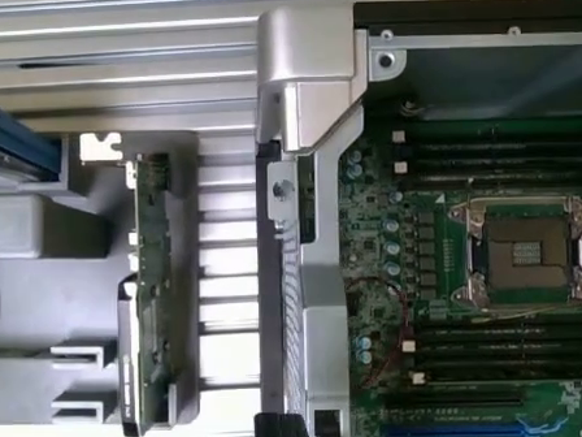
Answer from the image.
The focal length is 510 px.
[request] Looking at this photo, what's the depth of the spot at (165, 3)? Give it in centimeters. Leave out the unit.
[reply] 37.4
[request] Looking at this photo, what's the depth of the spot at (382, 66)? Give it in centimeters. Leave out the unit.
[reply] 20.7
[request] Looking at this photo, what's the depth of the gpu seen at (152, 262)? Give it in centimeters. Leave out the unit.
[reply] 29.0
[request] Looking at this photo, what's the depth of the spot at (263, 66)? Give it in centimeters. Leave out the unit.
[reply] 20.9
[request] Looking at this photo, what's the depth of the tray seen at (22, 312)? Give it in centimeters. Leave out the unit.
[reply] 34.2
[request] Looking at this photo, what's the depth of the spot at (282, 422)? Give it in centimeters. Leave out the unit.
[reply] 13.9
